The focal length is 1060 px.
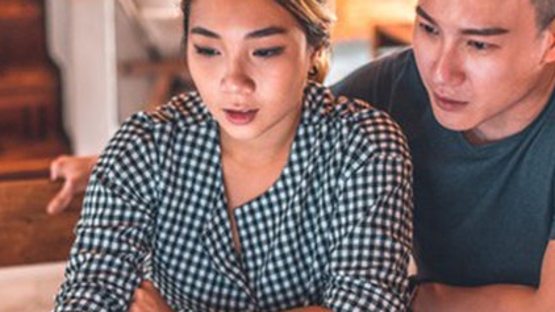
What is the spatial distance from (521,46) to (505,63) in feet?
0.10

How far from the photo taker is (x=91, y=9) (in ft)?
11.6

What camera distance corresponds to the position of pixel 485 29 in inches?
53.7

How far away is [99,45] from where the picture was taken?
11.7 feet

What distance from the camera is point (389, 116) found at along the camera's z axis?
1636 millimetres

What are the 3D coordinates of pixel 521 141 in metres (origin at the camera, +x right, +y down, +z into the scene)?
(0.34, -0.02, 1.49)

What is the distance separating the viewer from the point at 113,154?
1.46 meters

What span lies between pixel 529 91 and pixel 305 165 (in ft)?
1.05

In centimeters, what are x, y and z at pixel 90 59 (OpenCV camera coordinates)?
(-64, -33, 359)

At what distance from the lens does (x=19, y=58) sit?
382cm

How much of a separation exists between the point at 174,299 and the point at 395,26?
3129 millimetres

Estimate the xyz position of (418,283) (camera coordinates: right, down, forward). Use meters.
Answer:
(0.20, 0.18, 1.53)

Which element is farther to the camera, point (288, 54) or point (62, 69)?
point (62, 69)

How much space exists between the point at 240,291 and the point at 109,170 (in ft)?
0.82

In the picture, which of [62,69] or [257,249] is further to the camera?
[62,69]

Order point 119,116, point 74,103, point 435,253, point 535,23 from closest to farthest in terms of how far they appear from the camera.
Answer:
point 535,23 → point 435,253 → point 74,103 → point 119,116

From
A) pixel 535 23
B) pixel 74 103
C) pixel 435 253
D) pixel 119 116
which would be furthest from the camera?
pixel 119 116

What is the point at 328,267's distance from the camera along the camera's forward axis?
144 centimetres

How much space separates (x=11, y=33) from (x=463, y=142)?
2585 millimetres

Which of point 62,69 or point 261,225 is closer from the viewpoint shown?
point 261,225

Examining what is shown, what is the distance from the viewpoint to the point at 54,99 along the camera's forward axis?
3729mm

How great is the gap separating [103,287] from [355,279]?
331 mm

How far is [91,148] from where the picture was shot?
3.65m
